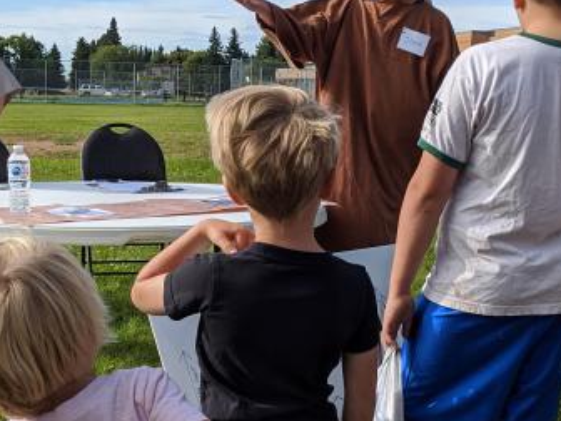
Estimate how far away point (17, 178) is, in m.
3.463
